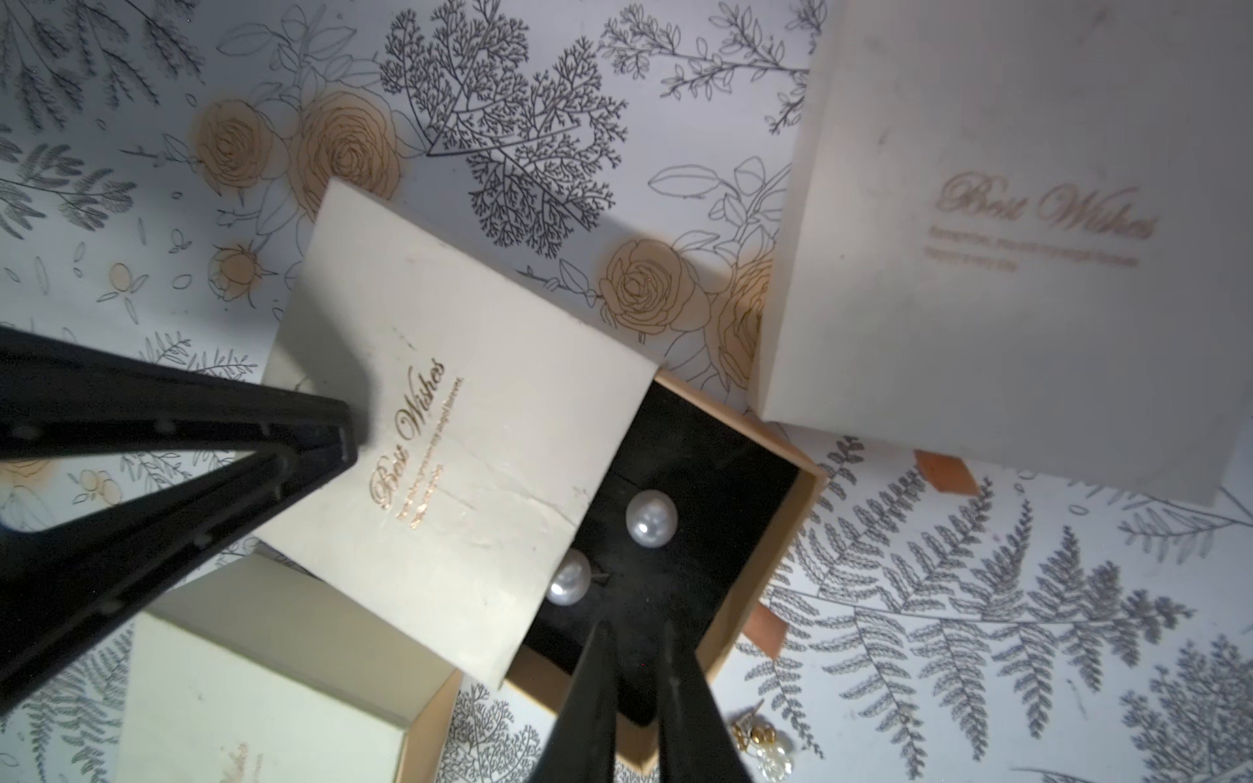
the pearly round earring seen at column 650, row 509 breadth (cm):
1.4
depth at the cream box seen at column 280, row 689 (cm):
12.6
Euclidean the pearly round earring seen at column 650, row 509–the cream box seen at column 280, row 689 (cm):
11.7
